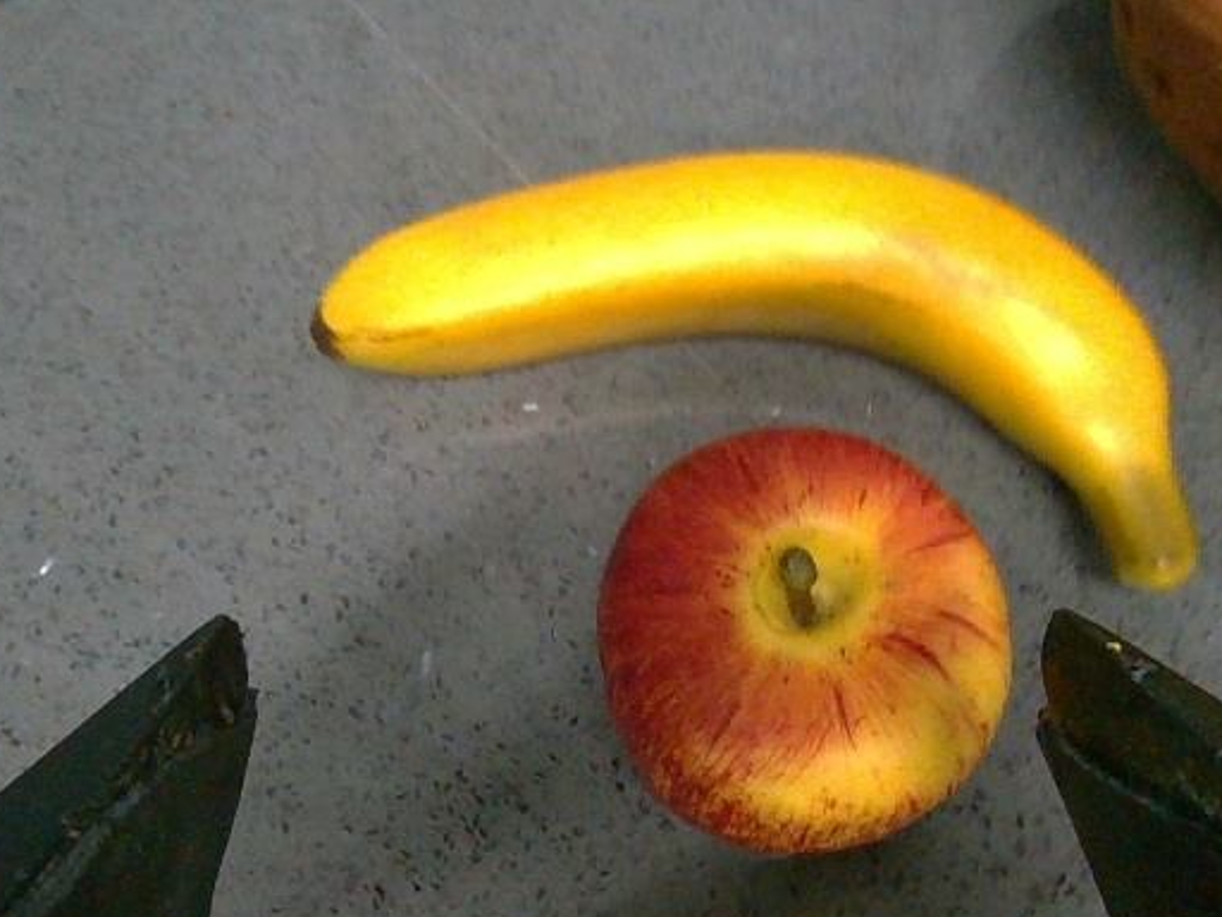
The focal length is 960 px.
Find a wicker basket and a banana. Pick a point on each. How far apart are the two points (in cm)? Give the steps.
Wicker basket: at (1204, 1), depth ≈ 18.8 cm
Banana: at (877, 256), depth ≈ 20.0 cm
Offset across the image ≈ 7.9 cm
Depth offset = 20.0 − 18.8 = 1.2 cm
Total distance = √(offset across the image² + depth offset²) = √(7.9² + 1.2²) = 8.0 cm
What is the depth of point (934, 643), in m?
0.14
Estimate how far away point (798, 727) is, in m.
0.14
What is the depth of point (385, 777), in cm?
19.5
